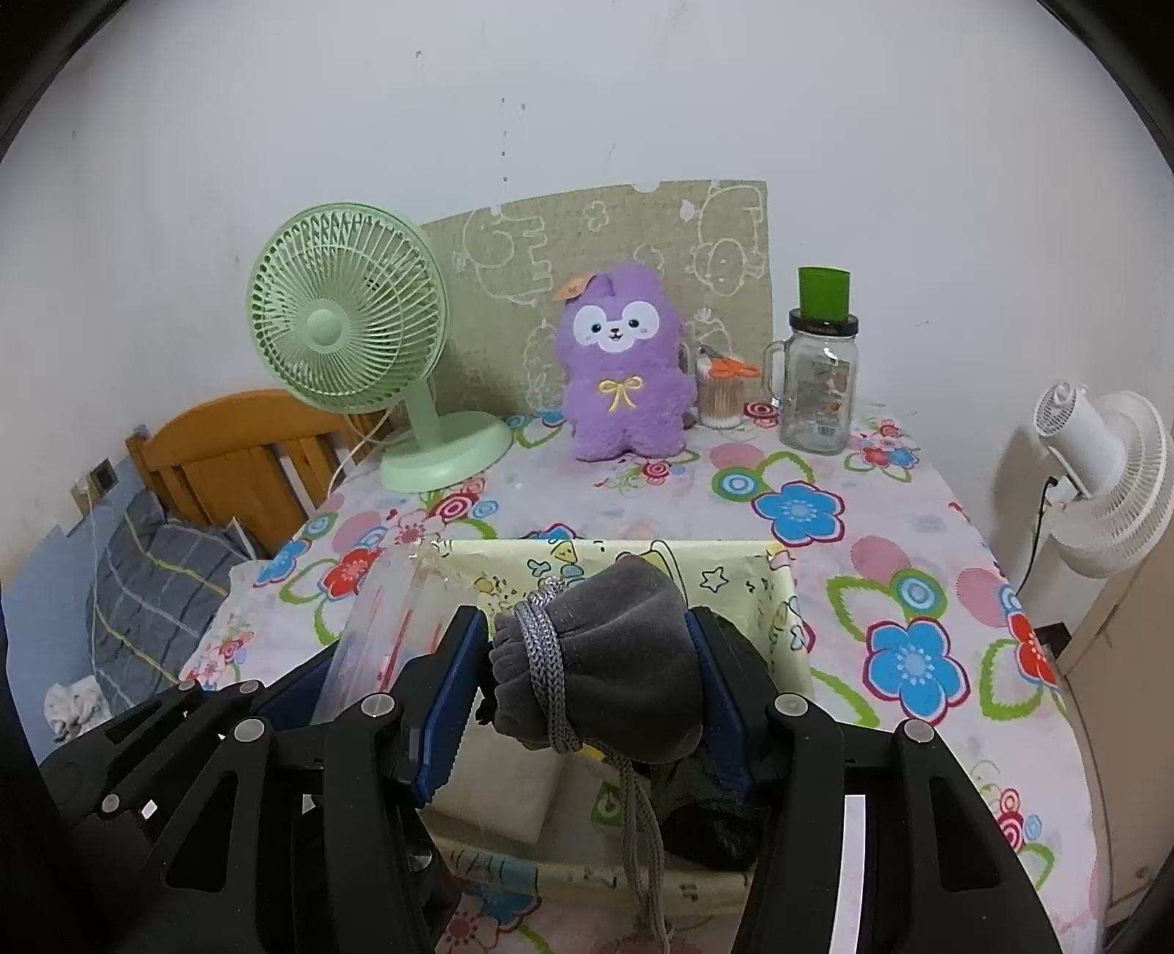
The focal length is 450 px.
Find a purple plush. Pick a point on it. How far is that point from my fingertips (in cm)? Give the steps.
Where the fingertips would meet: at (587, 627), depth ≈ 12.9 cm
Purple plush: at (625, 398), depth ≈ 43.9 cm
Ahead = object depth − fingertip depth = 43.9 − 12.9 = 31.0 cm
Right of the fingertips ≈ 4.1 cm
Down from the fingertips ≈ -14.0 cm
Distance = √(ahead² + right² + down²) = √(31.0² + 4.1² + (-14.0)²) = 34.3 cm
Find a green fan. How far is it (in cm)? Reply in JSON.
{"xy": [348, 303], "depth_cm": 32.5}
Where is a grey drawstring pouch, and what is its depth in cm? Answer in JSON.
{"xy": [629, 660], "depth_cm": 10.0}
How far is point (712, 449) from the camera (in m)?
0.46
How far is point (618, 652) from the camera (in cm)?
10.1
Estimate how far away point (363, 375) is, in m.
0.37
